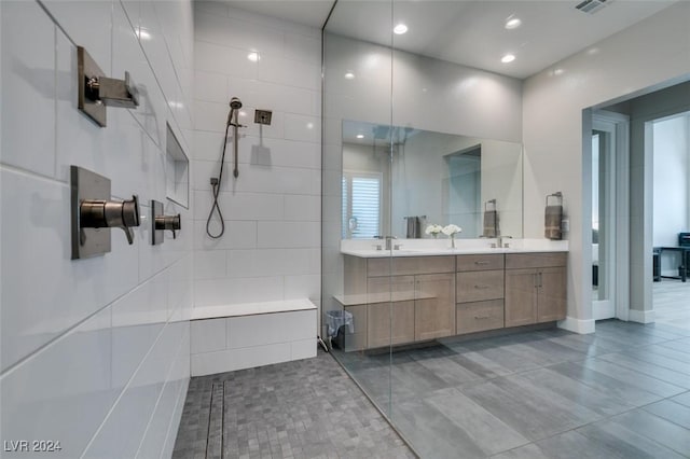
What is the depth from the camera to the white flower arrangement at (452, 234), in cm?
282.0
